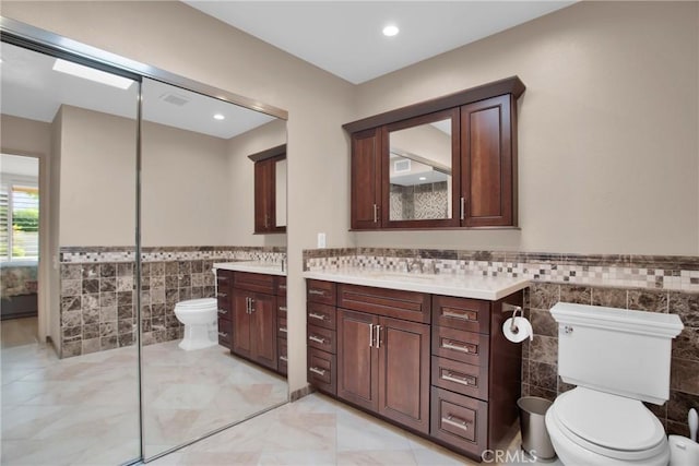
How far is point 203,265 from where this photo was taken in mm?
2354

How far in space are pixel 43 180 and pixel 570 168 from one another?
9.86 feet

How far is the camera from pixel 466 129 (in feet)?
7.99

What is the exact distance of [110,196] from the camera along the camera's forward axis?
6.57 ft

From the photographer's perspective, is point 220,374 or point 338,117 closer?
point 220,374

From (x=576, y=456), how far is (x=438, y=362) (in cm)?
73

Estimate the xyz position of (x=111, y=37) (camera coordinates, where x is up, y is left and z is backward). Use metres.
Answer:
(1.03, 1.25, -1.83)

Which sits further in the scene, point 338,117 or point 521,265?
point 338,117

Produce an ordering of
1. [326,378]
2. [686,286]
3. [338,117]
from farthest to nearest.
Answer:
[338,117]
[326,378]
[686,286]

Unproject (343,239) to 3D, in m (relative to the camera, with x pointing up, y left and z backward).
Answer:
(-0.06, 0.05, -3.17)

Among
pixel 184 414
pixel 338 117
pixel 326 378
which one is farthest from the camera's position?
pixel 338 117

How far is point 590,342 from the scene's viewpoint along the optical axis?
72.3 inches

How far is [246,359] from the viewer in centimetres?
264

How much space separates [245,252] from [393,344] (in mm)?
1239

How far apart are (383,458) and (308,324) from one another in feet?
3.65

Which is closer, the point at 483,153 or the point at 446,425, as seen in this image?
the point at 446,425

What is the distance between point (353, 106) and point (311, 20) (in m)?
1.03

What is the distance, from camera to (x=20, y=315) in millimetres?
1722

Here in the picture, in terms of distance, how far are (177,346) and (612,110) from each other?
3002mm

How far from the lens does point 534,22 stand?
2.27m

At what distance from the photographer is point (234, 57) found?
7.81ft

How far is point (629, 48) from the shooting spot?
1963 mm

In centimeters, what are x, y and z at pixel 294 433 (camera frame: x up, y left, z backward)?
(-128, 35, -220)
